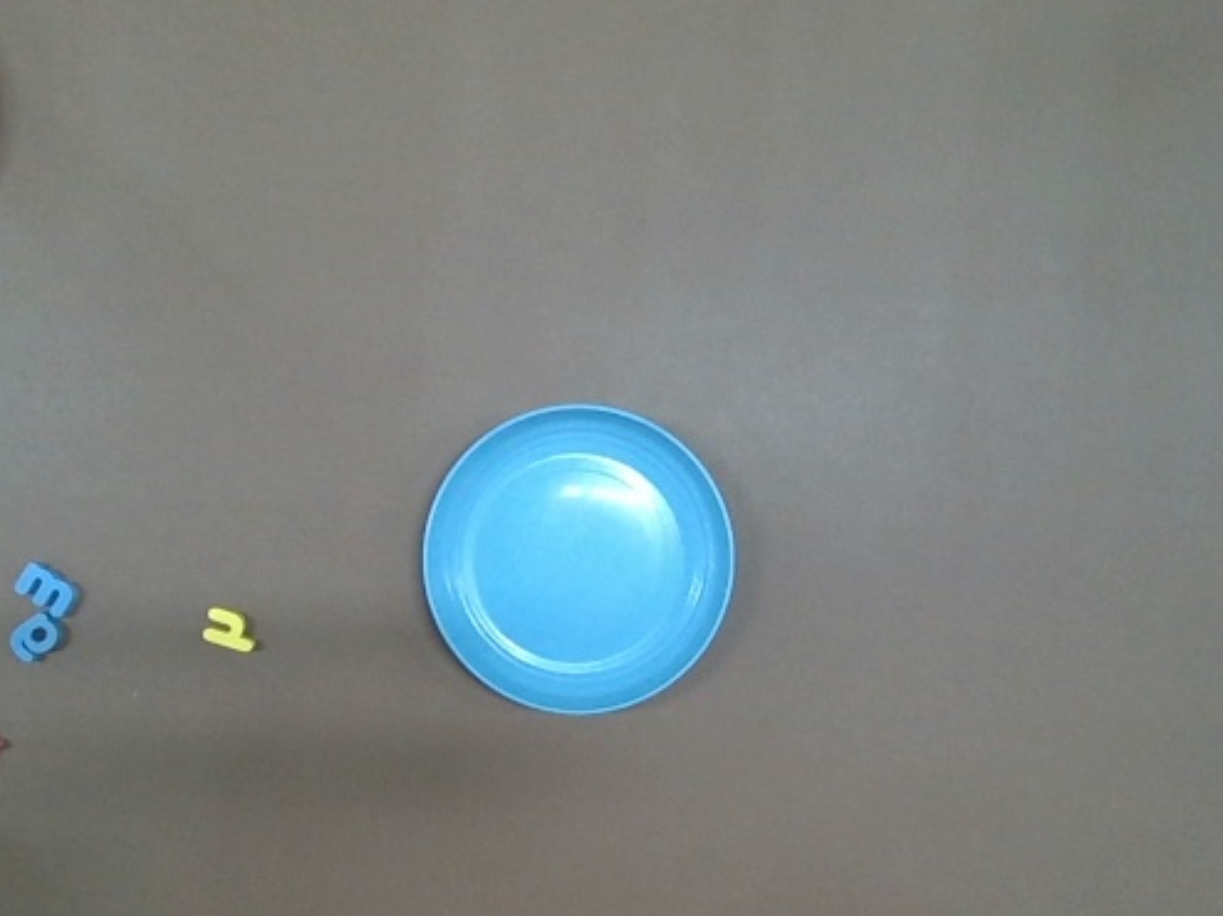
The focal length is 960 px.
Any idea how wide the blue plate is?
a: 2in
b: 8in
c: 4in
b
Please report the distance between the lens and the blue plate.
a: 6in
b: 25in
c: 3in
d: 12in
b
